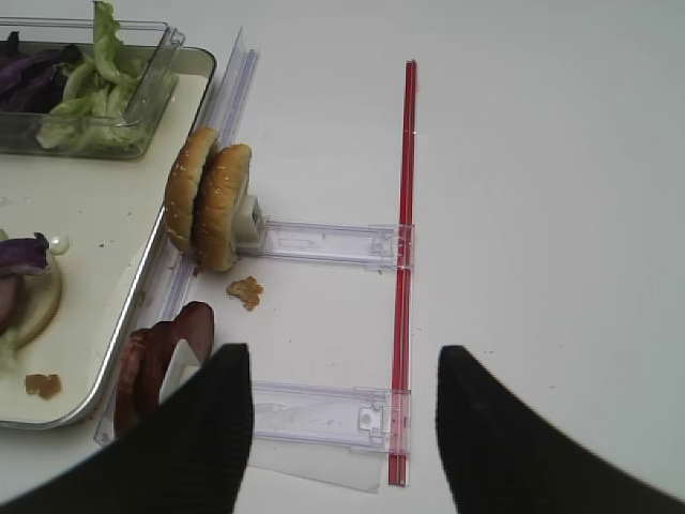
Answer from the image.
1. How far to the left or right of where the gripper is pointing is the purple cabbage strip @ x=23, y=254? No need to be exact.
left by 21 centimetres
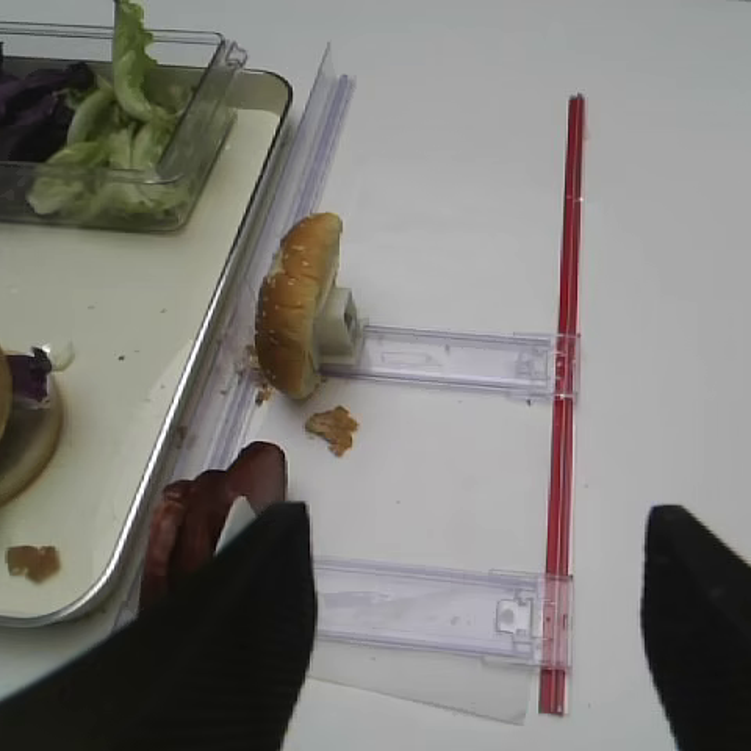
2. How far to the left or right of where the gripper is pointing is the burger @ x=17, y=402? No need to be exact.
left by 21 centimetres
